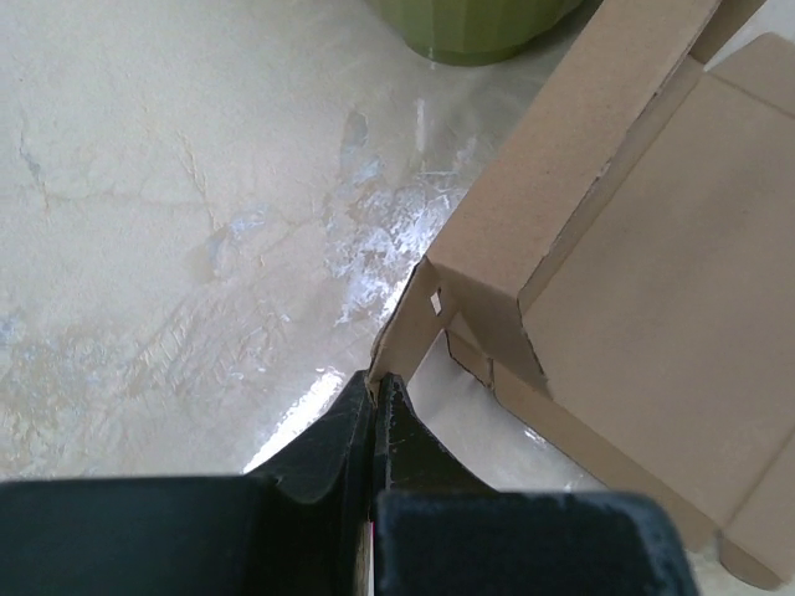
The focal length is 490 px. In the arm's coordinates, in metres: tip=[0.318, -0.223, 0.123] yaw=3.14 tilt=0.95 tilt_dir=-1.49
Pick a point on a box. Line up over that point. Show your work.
Box: at (647, 299)
Spot straight below the gripper: (408, 369)
Gap right in the image ≈ 0.121 m
Gap up in the image ≈ 0.036 m
Image right, in the arm's axes = (cos(yaw), sin(yaw)) = (cos(3.14), sin(3.14)) = (-1.000, 0.002)
Image up, in the arm's axes = (-sin(yaw), cos(yaw)) = (-0.002, -1.000)
Move = gap right · image right + gap up · image up = 0.121 · (-1.000, 0.002) + 0.036 · (-0.002, -1.000) = (-0.121, -0.036) m
Goal = tip + move = (0.318, -0.223) + (-0.121, -0.036) = (0.197, -0.259) m
Length of the move = √((-0.121)² + (-0.036)²) = 0.126 m
Lined up before the move (within 0.02 m)? 0.126 ≥ 0.02, so no
